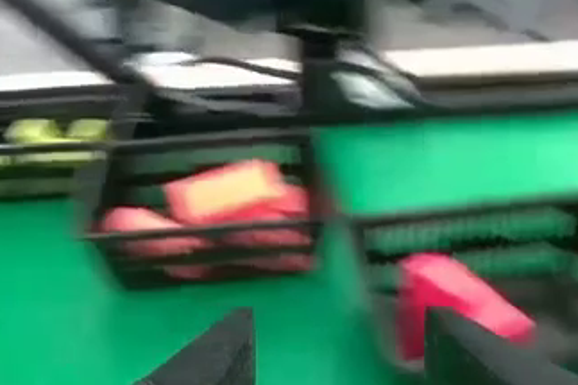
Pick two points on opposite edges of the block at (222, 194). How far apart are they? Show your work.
Actual span: about 7.0 cm
Edges: (171, 210), (281, 177)
Apparent span = sqrt((281 - 171)^2 + (210 - 177)^2) = 115 px
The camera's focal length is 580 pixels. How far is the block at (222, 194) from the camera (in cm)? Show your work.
Distance = focal length * actual span / apparent span = 580 * 7.0 / 115 = 35.3 cm
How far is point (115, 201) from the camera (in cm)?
37.9
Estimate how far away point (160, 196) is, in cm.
40.8
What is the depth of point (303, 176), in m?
0.40
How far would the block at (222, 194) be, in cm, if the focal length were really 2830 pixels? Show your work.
Distance = focal length * actual span / apparent span = 2830 * 7.0 / 115 = 172.3 cm
